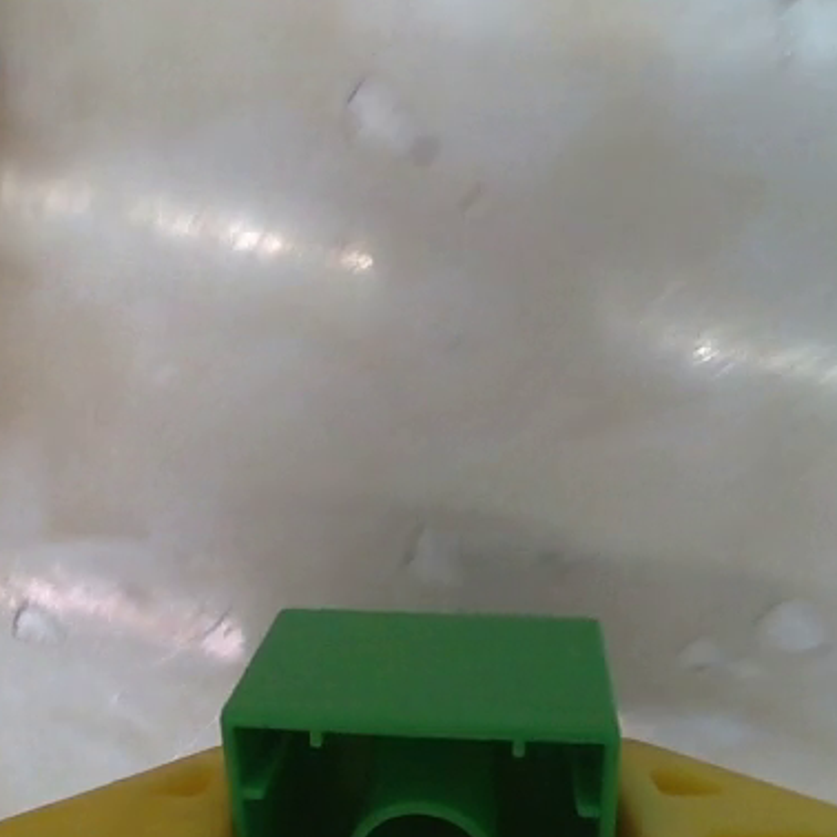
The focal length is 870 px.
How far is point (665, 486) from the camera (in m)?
0.111
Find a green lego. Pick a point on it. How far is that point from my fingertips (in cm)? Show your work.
Where the fingertips would meet: pixel (433, 783), depth ≈ 9.3 cm
Green lego: pixel (424, 760), depth ≈ 8.0 cm
Forward = object depth - fingertip depth = 8.0 - 9.3 = -1.3 cm
Right of the fingertips ≈ -0.1 cm
Down from the fingertips ≈ -0.7 cm
Straight-line distance = √(forward² + right² + down²) = √((-1.3)² + (-0.1)² + (-0.7)²) = 1.5 cm
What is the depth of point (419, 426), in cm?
11.1
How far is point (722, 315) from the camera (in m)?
0.106
